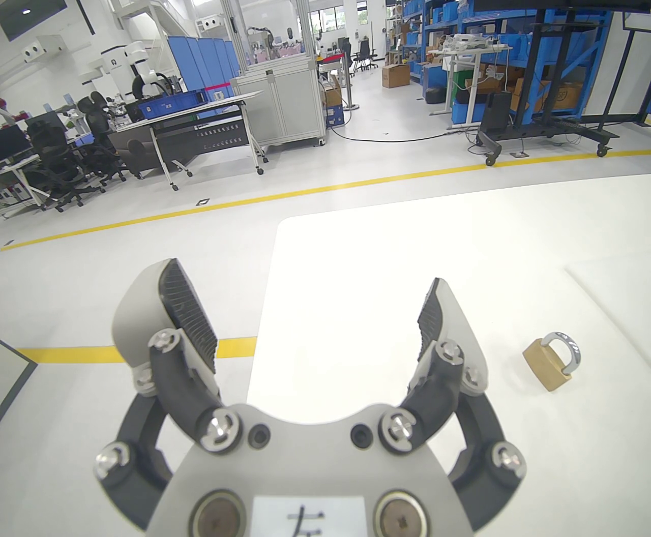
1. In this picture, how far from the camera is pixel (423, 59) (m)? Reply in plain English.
The camera is separated from pixel (423, 59) by 4.686 m.
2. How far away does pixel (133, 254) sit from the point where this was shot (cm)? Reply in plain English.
Seen from the camera, pixel (133, 254) lies at a depth of 194.0 cm.
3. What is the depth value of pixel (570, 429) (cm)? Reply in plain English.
The distance between the lens and pixel (570, 429) is 20.6 cm.
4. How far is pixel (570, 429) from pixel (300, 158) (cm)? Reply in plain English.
In the real scene, pixel (570, 429) and pixel (300, 158) are separated by 301.1 cm, point to point.
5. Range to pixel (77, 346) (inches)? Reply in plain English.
Looking through the camera, pixel (77, 346) is about 52.3 in away.
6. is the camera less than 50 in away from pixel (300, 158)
nope
